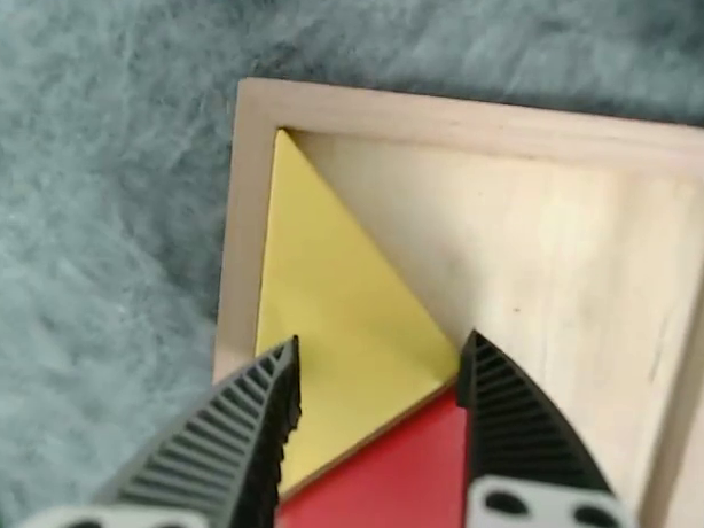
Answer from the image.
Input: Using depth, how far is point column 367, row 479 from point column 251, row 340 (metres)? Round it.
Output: The distance is about 0.05 m.
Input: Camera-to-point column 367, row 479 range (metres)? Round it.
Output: Depth: 0.14 m.
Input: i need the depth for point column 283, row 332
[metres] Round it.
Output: Estimated at 0.13 m.
